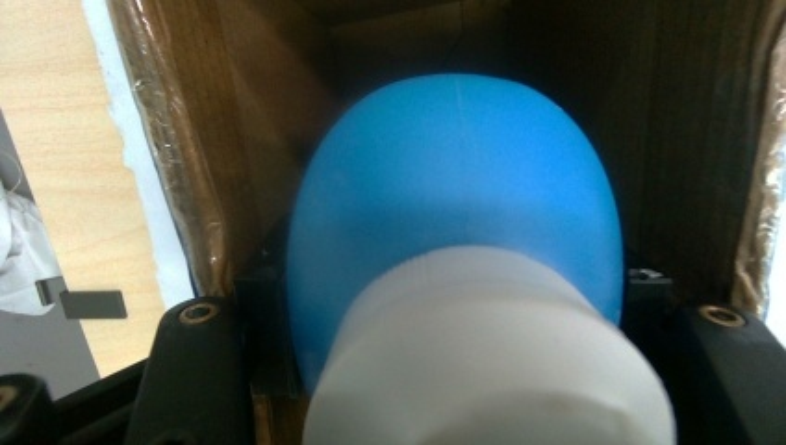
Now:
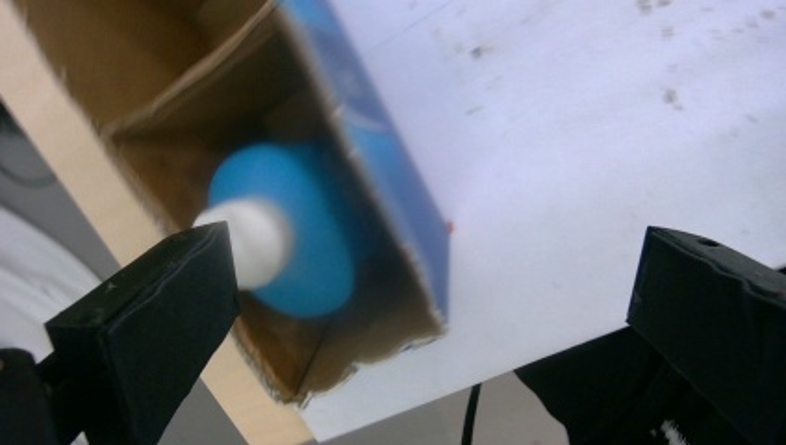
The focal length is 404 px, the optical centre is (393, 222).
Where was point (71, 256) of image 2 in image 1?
out of view
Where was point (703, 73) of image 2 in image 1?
out of view
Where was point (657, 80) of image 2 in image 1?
out of view
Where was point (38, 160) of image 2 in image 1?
out of view
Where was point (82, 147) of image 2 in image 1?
out of view
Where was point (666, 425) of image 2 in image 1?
out of view
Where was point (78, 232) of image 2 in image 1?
out of view
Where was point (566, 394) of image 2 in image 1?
out of view
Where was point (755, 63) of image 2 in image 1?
out of view
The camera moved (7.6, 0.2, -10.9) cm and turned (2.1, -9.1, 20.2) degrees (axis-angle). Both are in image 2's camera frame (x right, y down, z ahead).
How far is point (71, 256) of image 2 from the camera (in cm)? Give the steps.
Same point in image 1: out of view, so can't triangulate
Depth ≈ 116.4 cm
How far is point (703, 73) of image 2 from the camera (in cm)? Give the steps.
Same point in image 1: out of view, so can't triangulate
Depth ≈ 28.5 cm
